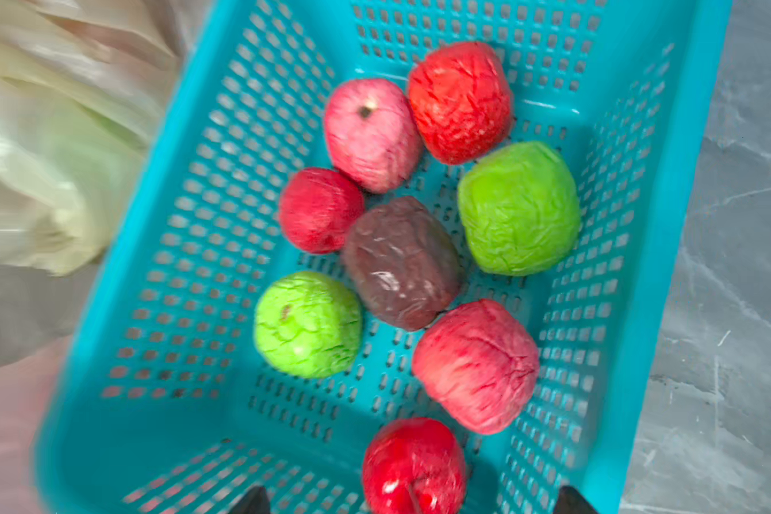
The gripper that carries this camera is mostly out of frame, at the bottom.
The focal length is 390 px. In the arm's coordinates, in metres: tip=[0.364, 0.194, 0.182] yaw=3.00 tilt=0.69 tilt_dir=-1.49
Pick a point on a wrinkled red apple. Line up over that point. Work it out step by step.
Wrinkled red apple: pixel (413, 467)
Where the gripper would land: (455, 435)
Offset right in the picture ≈ -0.021 m
Offset up in the picture ≈ -0.013 m
Picture right, in the arm's axes = (cos(yaw), sin(yaw)) = (cos(3.00), sin(3.00)) = (-0.990, 0.141)
Picture up, in the arm's axes = (-sin(yaw), cos(yaw)) = (-0.141, -0.990)
Move = offset right * picture right + offset up * picture up = -0.021 * (-0.990, 0.141) + (-0.013) * (-0.141, -0.990) = (0.023, 0.010) m
New position = tip + move = (0.364, 0.194) + (0.023, 0.010) = (0.387, 0.204) m
Length of the move = sqrt(0.023^2 + 0.010^2) = 0.025 m
Lined up already (within 0.02 m)? 0.025 >= 0.02, so no
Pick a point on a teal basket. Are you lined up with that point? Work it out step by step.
Teal basket: pixel (175, 424)
Where the gripper would land: (455, 435)
Offset right in the picture ≈ -0.180 m
Offset up in the picture ≈ 0.002 m
Picture right, in the arm's axes = (cos(yaw), sin(yaw)) = (cos(3.00), sin(3.00)) = (-0.990, 0.141)
Picture up, in the arm's axes = (-sin(yaw), cos(yaw)) = (-0.141, -0.990)
Move = offset right * picture right + offset up * picture up = -0.180 * (-0.990, 0.141) + 0.002 * (-0.141, -0.990) = (0.178, -0.027) m
New position = tip + move = (0.364, 0.194) + (0.178, -0.027) = (0.542, 0.167) m
Length of the move = sqrt(0.178^2 + (-0.027)^2) = 0.180 m
Lined up (within 0.02 m)? 0.180 >= 0.02, so no
